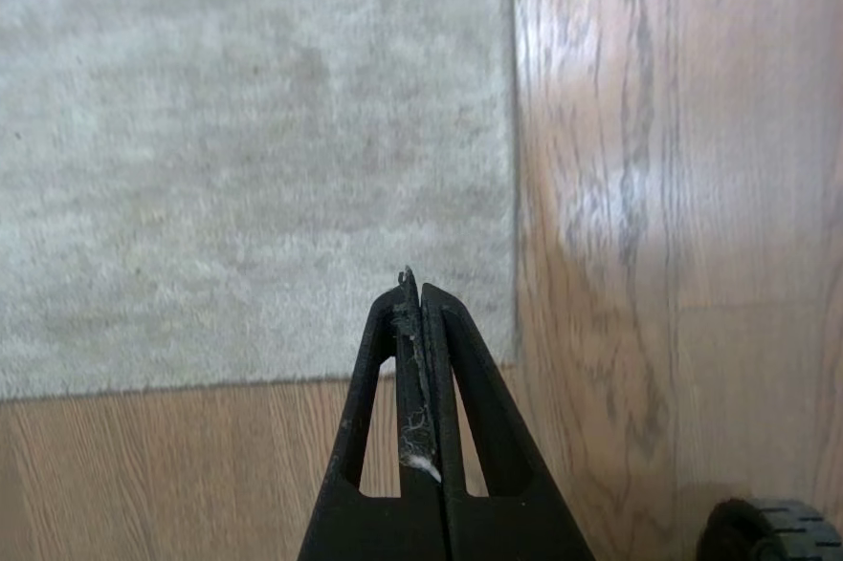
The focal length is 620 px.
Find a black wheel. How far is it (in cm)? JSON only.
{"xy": [768, 541], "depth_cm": 49.1}
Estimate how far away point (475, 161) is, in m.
0.536
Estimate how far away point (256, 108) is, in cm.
53.7
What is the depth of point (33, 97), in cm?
54.1
